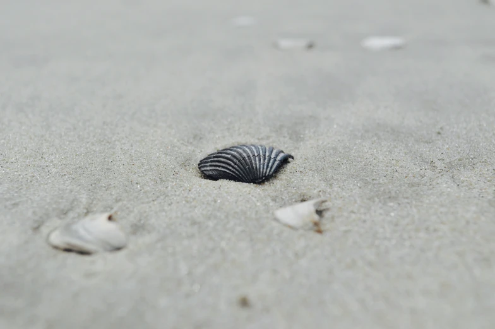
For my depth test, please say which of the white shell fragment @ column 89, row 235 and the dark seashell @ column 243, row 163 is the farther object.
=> dark seashell
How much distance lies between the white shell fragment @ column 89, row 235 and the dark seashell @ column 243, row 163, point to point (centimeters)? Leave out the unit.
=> 7.4
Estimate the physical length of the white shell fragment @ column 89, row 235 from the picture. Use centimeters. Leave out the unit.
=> 2.8
